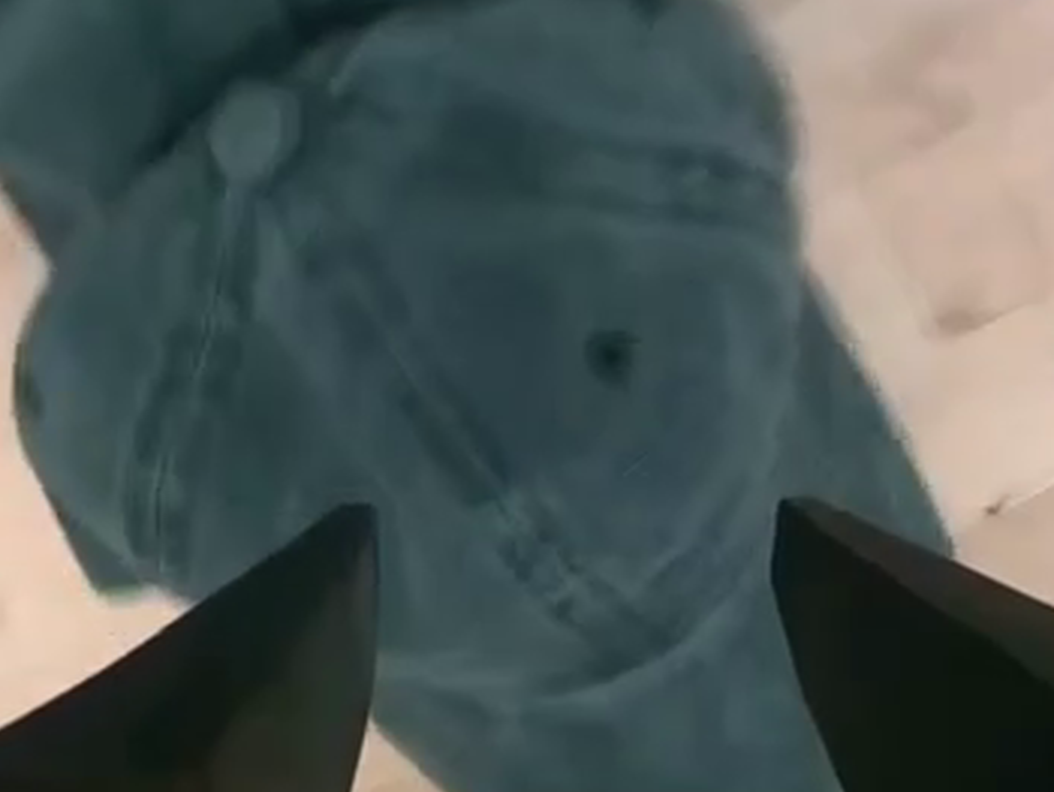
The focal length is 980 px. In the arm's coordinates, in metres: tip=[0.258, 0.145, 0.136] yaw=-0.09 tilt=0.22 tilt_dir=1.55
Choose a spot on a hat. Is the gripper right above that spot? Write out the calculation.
Hat: at (498, 386)
Going straight down, the gripper lands at: (541, 440)
Gap right in the picture ≈ -0.007 m
Gap up in the picture ≈ 0.009 m
Picture right, in the arm's axes = (cos(yaw), sin(yaw)) = (cos(-0.09), sin(-0.09)) = (0.996, -0.090)
Picture up, in the arm's axes = (-sin(yaw), cos(yaw)) = (0.090, 0.996)
Move = gap right × picture right + gap up × picture up = -0.007 × (0.996, -0.090) + 0.009 × (0.090, 0.996) = (-0.006, 0.010) m
Goal = tip + move = (0.258, 0.145) + (-0.006, 0.010) = (0.252, 0.155) m
Distance to move = √((-0.006)² + 0.010²) = 0.012 m
Lined up (within 0.02 m)? 0.012 < 0.02, so yes
